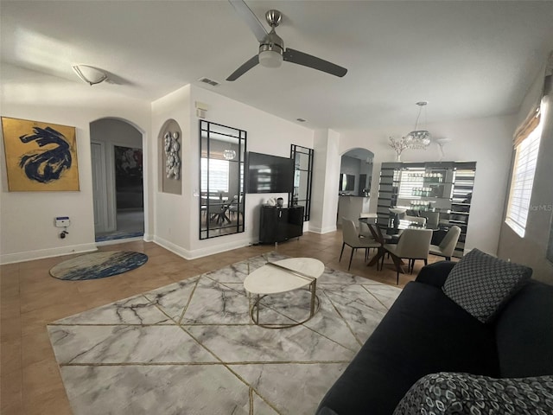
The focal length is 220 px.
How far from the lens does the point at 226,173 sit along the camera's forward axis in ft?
14.0

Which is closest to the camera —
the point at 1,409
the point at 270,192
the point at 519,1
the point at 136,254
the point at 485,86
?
the point at 1,409

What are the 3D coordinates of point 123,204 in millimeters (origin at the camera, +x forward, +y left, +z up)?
(7289, 4974, 98)

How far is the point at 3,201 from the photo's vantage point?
321 centimetres

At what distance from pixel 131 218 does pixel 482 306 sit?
26.0ft

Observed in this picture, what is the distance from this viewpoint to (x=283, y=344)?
6.23ft

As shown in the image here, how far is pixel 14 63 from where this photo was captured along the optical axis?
305cm

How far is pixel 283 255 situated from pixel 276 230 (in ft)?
2.21

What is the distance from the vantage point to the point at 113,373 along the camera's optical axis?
1558mm

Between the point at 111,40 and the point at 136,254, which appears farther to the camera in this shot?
the point at 136,254

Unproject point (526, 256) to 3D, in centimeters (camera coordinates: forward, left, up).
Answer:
(234, -260, -51)

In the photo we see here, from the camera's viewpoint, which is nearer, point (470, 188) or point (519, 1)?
point (519, 1)

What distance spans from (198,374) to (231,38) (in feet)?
9.92

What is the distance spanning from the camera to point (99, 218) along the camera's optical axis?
5.10 meters

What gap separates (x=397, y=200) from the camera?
534 centimetres

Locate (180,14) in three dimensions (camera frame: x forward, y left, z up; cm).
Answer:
(201, 86, 173)

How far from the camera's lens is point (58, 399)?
54.6 inches

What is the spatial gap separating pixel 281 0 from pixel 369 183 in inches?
366

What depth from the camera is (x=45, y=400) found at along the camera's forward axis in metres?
1.38

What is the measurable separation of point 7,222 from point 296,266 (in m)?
4.22

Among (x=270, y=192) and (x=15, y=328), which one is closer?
(x=15, y=328)

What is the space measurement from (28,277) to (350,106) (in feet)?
17.9

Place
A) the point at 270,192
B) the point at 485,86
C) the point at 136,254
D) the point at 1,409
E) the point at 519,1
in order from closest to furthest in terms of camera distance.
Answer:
the point at 1,409, the point at 519,1, the point at 485,86, the point at 136,254, the point at 270,192
